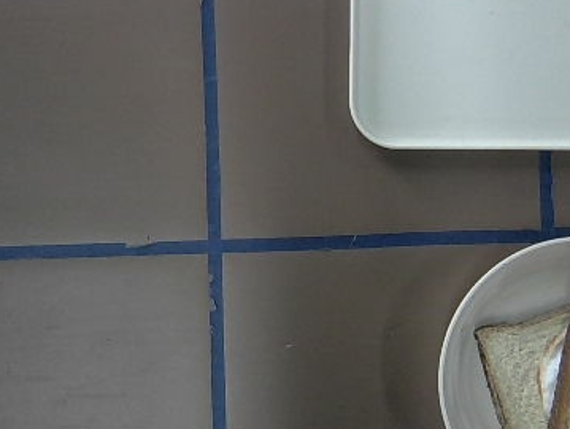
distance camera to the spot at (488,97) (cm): 53.6
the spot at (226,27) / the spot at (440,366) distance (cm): 28.1
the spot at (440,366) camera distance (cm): 50.3
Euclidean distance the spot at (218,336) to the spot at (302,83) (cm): 19.1
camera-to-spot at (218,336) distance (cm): 52.5
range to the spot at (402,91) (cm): 53.4
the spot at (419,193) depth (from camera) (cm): 53.5
